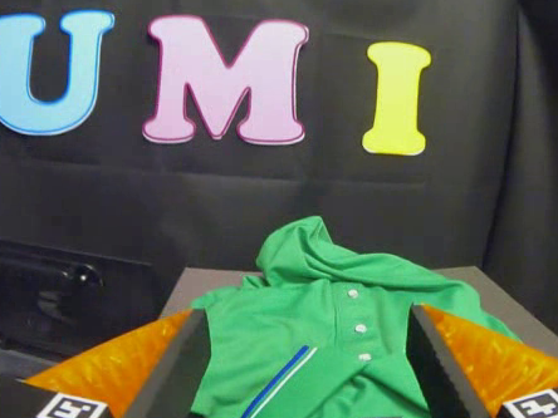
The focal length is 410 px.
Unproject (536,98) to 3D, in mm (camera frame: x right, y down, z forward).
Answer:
(622, -285, 821)

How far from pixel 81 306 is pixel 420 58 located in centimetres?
91.5

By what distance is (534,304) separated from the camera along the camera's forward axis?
86.6 cm

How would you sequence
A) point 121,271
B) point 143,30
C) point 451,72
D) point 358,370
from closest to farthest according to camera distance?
point 358,370 < point 121,271 < point 143,30 < point 451,72

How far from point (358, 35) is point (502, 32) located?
0.385 m

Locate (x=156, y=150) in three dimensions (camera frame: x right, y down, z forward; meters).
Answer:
(-0.268, -0.139, 0.861)

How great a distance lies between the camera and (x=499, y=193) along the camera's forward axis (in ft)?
3.134

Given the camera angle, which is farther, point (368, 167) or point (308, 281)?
point (368, 167)

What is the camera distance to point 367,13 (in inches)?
33.76

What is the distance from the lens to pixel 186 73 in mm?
838

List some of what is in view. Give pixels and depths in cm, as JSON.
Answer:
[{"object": "green shirt", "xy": [321, 365], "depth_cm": 27.1}]

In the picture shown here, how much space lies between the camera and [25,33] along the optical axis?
74.6cm

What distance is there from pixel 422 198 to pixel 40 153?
0.910 meters

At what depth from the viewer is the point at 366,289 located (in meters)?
0.371

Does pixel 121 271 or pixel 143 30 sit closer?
pixel 121 271

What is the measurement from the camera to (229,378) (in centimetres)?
26.1

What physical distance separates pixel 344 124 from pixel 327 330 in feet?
2.278

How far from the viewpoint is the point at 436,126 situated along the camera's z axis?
0.924 metres
